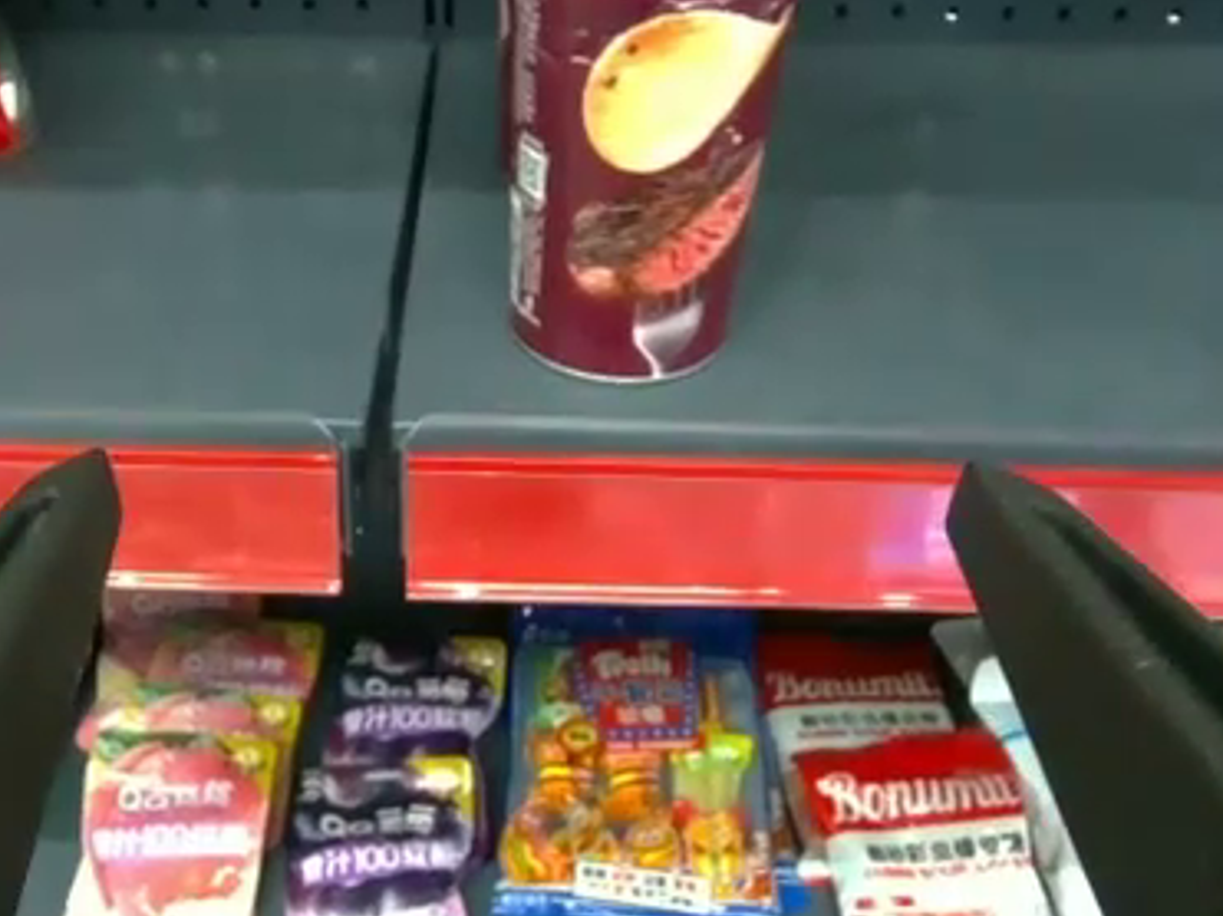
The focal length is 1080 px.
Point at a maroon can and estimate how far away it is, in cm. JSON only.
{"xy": [647, 8], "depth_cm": 23.4}
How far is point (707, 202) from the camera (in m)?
0.268
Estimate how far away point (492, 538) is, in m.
0.287
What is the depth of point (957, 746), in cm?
64.8
